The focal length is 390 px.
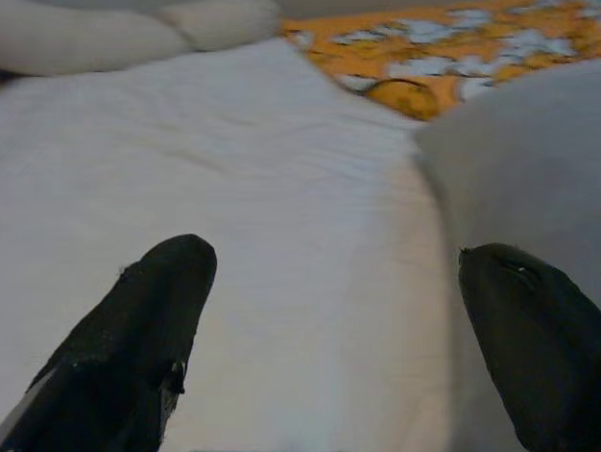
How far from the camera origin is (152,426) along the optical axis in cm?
6.8

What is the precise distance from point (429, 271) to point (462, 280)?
0.256 metres

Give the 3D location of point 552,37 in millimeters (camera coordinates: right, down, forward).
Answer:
(506, -377, 787)

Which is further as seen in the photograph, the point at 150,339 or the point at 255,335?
the point at 255,335

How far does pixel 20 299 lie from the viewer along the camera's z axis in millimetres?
363

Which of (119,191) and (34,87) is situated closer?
(119,191)

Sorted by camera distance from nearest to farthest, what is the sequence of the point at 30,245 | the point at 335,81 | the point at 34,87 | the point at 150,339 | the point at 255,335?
the point at 150,339
the point at 255,335
the point at 30,245
the point at 335,81
the point at 34,87

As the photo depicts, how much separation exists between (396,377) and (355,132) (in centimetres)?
37.5

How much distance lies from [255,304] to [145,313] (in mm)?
275

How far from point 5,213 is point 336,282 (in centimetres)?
41.6

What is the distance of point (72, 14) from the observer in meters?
0.887

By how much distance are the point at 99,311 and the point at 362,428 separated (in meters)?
0.230

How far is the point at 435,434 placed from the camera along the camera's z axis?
24.5cm

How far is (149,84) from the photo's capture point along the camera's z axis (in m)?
0.802

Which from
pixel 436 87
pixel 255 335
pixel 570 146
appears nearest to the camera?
pixel 570 146

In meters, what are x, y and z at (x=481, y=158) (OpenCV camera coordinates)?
(0.139, -0.052, 0.302)

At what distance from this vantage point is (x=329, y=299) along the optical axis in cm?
33.3

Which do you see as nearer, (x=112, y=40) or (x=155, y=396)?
(x=155, y=396)

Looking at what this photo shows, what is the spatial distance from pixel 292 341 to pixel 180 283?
23.8cm

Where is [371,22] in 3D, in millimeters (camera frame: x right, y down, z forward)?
(174, -501, 970)

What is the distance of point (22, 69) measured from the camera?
876 mm

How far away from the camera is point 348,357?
0.290 metres

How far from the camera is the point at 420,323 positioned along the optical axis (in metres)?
0.307
